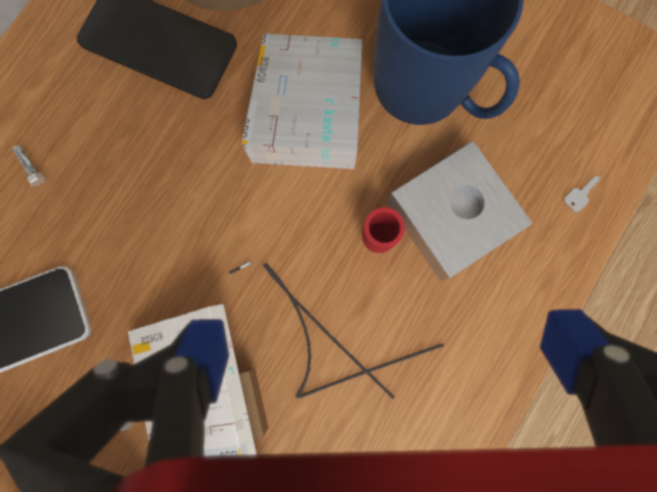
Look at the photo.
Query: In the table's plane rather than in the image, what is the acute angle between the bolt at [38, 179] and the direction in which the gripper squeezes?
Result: 57 degrees
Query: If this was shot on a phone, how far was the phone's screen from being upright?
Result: 82 degrees
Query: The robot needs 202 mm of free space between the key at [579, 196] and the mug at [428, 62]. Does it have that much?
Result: no
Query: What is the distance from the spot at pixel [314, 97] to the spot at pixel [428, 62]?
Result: 123 mm
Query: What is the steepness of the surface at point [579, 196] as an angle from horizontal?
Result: 2 degrees
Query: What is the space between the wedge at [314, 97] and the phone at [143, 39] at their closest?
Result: 24 mm
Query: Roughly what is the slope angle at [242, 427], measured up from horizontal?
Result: 60 degrees
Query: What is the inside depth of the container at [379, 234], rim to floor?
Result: 43 mm
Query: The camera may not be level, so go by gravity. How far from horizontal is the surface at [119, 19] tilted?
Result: 0 degrees
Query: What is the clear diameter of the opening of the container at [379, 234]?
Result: 26 mm
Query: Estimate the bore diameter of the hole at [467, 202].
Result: 30 mm
